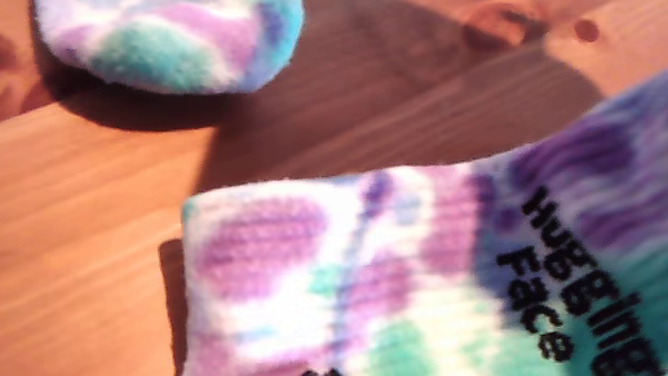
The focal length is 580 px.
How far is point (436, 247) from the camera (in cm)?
14.6
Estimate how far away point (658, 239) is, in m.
0.13
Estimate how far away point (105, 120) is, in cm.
16.6
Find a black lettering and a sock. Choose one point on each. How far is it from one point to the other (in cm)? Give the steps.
Black lettering: at (594, 286), depth ≈ 13.8 cm
Sock: at (164, 18), depth ≈ 14.9 cm
Gap in the image plane ≈ 12.4 cm
Depth gap = 14.9 - 13.8 = 1.1 cm
Total distance = √(gap in the image plane² + depth gap²) = √(12.4² + 1.1²) = 12.4 cm
